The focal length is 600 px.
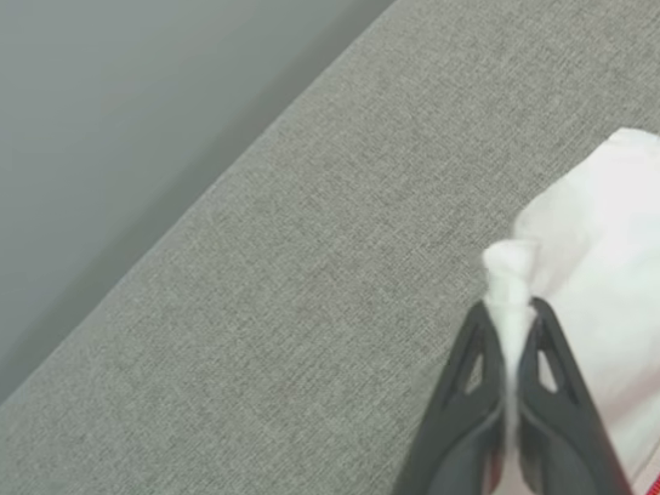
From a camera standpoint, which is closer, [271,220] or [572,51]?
[572,51]

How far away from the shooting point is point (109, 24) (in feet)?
1.35

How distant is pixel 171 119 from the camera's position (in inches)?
18.82

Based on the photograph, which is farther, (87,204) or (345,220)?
(87,204)

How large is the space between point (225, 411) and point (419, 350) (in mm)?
73

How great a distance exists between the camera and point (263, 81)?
492 millimetres

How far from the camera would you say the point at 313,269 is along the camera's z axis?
0.23m

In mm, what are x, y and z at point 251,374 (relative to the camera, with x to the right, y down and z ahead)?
(-27, 45, 221)

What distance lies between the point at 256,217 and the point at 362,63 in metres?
0.08

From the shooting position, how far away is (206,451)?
21.7cm

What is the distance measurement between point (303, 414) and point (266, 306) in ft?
0.14

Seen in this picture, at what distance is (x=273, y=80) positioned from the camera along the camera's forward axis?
495 millimetres

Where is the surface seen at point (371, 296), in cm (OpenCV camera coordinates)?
(1.5, 1.7, 21.1)

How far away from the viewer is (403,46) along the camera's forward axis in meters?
0.26

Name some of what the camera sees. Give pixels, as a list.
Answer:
- white sleeve (646, 226)

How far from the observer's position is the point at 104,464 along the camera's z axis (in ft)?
0.78

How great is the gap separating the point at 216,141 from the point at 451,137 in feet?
1.04

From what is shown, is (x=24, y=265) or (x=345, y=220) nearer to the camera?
(x=345, y=220)
